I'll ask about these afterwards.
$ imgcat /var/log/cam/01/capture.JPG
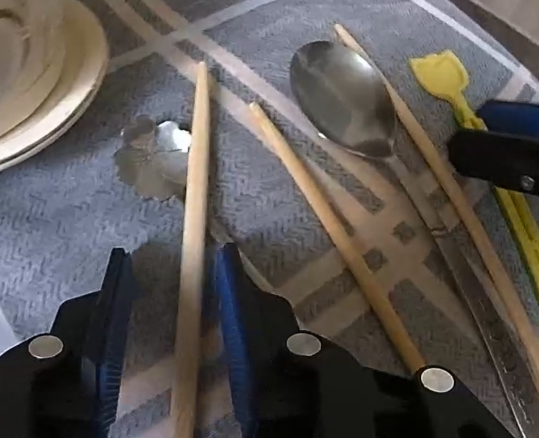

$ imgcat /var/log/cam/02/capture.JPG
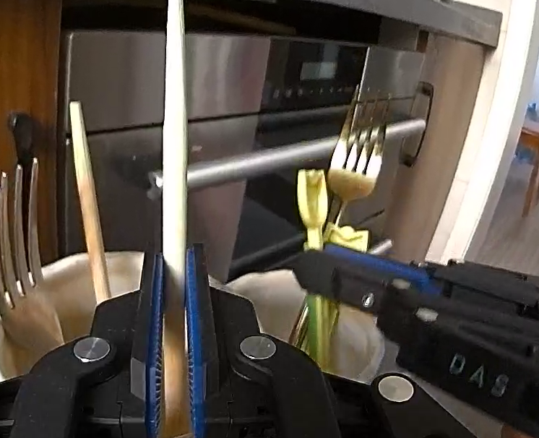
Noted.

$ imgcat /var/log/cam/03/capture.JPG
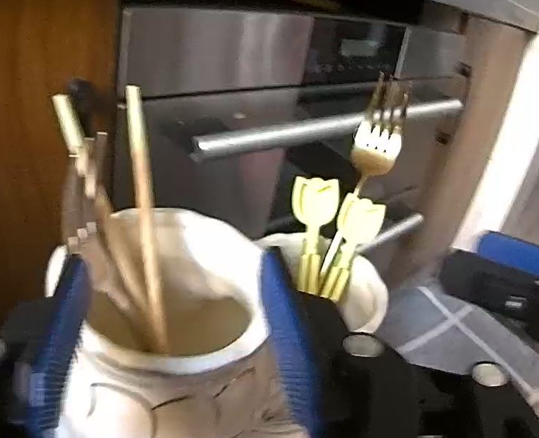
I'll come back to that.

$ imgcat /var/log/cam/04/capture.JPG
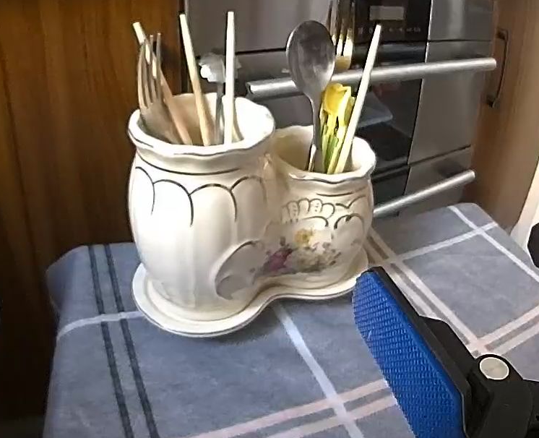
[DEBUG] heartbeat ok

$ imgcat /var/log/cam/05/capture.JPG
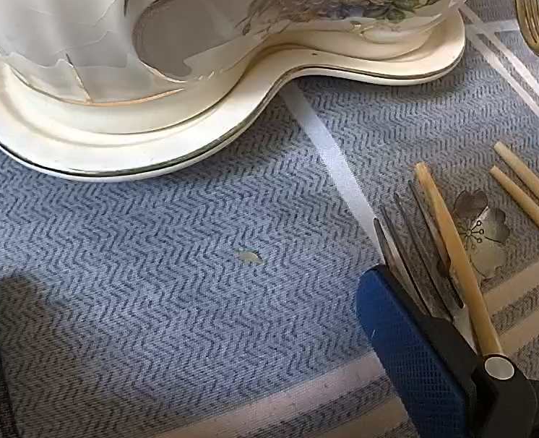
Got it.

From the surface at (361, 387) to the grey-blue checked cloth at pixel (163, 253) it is 6.5 cm.
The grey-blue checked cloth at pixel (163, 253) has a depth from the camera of 11.9 cm.
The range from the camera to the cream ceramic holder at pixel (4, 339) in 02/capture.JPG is 10.7 cm.
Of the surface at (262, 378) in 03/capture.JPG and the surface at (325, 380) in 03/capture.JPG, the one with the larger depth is the surface at (262, 378) in 03/capture.JPG.
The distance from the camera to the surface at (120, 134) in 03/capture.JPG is 34.0 cm.
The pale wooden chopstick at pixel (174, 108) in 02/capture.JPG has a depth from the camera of 15.1 cm.
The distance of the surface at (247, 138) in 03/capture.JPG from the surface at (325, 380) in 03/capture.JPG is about 31.5 cm.
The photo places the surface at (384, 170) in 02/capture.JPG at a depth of 71.8 cm.
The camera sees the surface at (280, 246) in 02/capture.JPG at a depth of 57.8 cm.
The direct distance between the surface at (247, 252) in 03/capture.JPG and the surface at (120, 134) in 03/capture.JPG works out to 21.2 cm.
